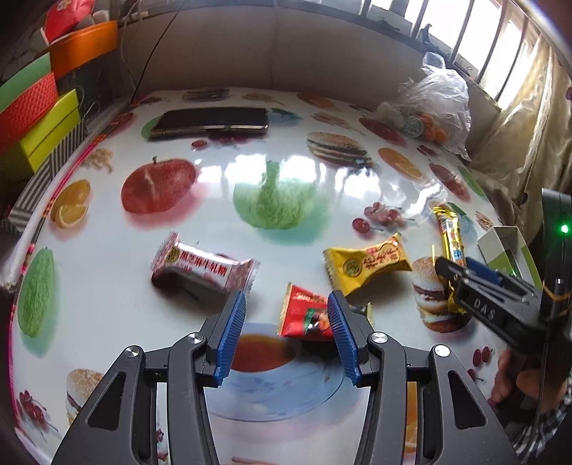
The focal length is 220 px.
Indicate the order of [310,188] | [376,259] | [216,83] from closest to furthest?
[376,259], [310,188], [216,83]

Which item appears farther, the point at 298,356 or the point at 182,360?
the point at 298,356

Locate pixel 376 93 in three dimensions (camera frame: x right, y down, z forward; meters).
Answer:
(0.219, -0.348, 0.403)

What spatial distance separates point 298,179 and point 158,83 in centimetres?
40.8

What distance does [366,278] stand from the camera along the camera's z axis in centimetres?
15.3

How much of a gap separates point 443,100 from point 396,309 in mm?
418

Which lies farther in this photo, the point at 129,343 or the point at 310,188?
the point at 310,188

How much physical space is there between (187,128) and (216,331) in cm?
25.8

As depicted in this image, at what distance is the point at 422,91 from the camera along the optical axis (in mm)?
289

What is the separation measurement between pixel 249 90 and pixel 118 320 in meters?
0.430

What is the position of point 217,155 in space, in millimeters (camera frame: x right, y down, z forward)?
(-75, -94, 223)

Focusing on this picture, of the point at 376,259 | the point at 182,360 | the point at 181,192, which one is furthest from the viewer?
the point at 181,192

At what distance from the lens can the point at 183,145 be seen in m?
0.227

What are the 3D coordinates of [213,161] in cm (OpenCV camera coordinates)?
(-7.6, -8.4, 21.6)

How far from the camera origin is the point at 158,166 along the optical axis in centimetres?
20.1

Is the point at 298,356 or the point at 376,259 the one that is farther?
the point at 376,259

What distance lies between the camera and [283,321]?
0.429 feet

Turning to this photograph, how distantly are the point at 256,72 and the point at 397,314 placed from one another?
488mm

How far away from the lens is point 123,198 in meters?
0.171

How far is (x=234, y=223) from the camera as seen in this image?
176 mm

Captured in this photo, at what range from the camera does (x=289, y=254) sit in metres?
0.168

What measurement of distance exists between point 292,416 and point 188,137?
0.992 feet

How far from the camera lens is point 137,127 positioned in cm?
24.3
